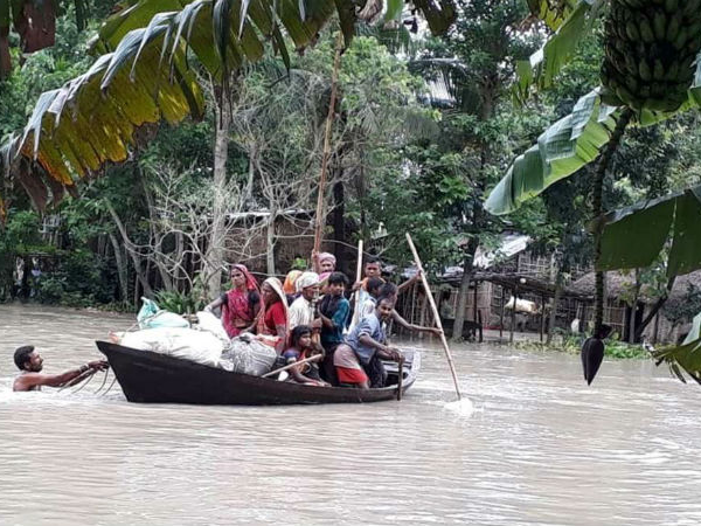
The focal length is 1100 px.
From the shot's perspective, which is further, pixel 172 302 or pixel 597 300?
pixel 172 302

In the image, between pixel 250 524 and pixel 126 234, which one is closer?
pixel 250 524

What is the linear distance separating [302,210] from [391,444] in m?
11.4

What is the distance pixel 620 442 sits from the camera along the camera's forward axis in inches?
405

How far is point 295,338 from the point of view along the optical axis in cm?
1039

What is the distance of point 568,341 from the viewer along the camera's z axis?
902 inches

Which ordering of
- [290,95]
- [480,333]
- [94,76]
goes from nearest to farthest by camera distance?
[94,76] → [290,95] → [480,333]

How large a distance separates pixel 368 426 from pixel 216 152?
430 inches

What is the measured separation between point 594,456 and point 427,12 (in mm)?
6983

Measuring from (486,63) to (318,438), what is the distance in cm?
1310

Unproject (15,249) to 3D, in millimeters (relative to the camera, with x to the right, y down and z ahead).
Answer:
(-7303, -293, 23934)

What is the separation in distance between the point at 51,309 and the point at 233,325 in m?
15.1

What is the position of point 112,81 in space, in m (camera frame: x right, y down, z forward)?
(-0.70, -0.54, 3.25)

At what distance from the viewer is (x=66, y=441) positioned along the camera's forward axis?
8.14m

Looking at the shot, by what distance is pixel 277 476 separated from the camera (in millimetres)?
7345

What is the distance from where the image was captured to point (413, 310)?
24.0 meters

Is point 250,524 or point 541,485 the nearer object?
point 250,524

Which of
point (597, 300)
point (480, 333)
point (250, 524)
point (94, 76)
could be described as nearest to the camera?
point (597, 300)

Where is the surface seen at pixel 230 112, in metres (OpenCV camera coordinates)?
(-0.29, -0.36, 2.66)

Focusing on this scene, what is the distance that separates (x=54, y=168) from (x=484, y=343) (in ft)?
66.2

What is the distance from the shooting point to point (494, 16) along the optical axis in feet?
67.1

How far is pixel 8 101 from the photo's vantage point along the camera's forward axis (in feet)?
70.4

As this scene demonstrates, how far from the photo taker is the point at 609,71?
206 cm
